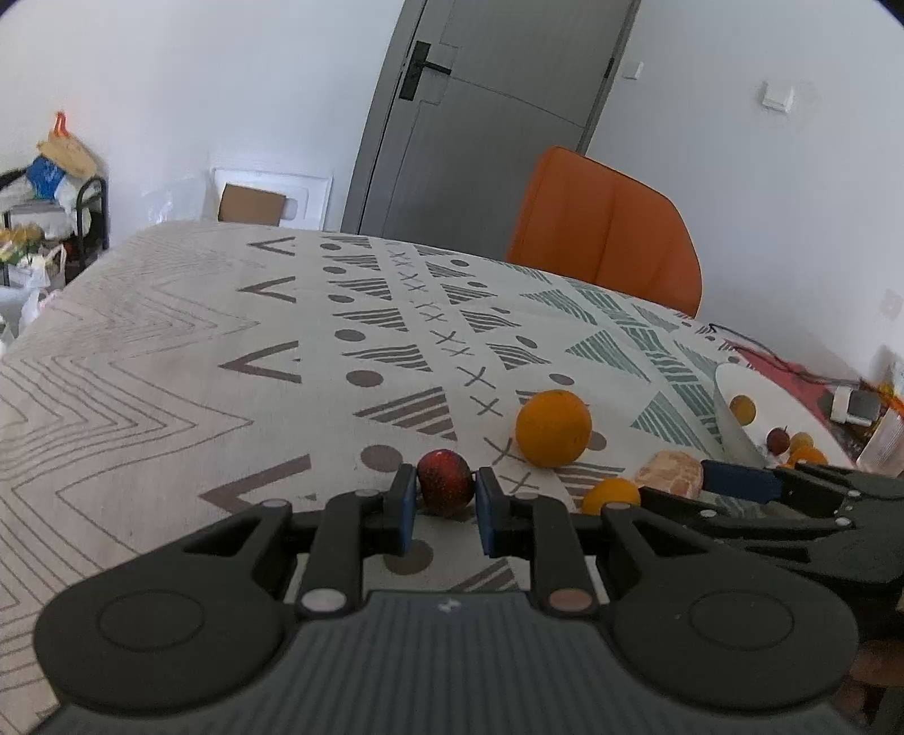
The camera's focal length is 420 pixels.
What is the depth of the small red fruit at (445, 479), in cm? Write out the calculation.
Physical span ≈ 2.5 cm
Endpoints: (438, 449), (453, 513)
Span in the image = sqrt((453 - 438)^2 + (513 - 449)^2) = 66 px
Distance from the camera = focal length * physical span / span in the image = 420 * 2.5 / 66 = 15.9 cm
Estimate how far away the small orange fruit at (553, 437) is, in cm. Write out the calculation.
Physical span ≈ 3.7 cm
Endpoints: (553, 390), (553, 467)
Span in the image = 467 - 390 = 77 px
Distance from the camera = focal length * physical span / span in the image = 420 * 3.7 / 77 = 20.2 cm
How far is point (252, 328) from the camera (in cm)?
22.2
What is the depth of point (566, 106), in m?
1.391
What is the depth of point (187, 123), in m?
1.083
